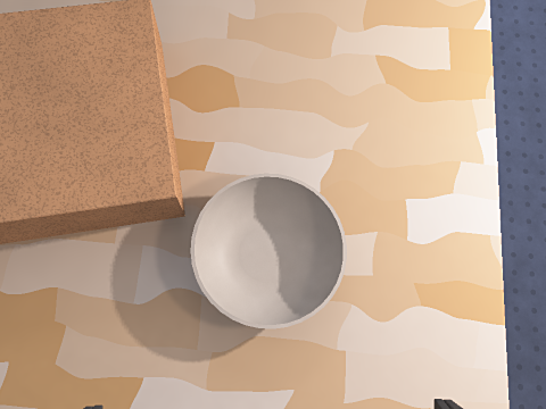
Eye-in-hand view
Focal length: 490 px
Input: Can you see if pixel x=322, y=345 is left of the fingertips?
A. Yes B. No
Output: B
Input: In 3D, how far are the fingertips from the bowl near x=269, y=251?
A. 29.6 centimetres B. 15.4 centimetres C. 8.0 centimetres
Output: A
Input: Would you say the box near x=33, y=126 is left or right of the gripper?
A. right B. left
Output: B
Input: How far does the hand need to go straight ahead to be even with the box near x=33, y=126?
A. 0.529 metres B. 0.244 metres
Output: B
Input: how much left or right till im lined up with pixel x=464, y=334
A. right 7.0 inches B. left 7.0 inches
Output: A
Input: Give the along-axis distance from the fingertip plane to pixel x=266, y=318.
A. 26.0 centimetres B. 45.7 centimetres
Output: A
